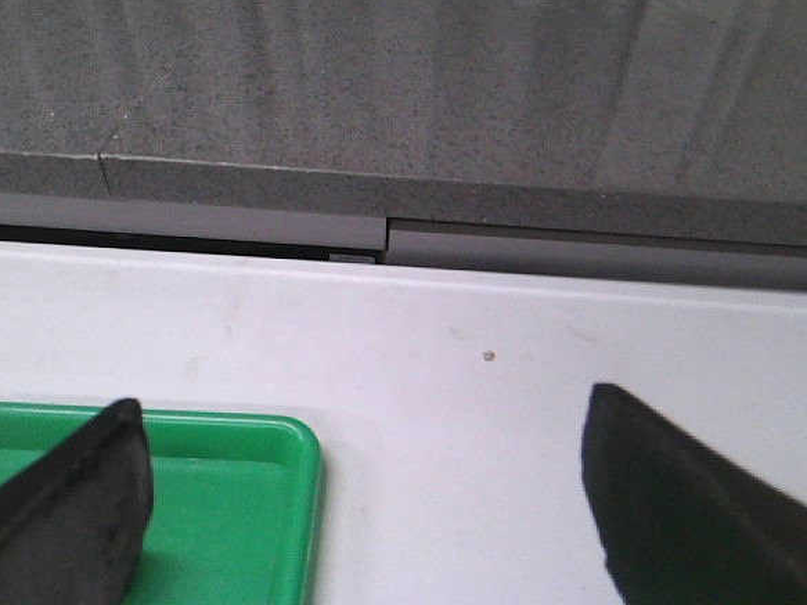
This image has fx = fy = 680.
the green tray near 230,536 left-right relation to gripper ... left
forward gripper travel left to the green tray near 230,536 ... 22.1 centimeters
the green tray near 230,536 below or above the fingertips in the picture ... below
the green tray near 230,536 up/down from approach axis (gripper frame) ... down 22.4 centimeters
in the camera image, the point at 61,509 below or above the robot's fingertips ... below
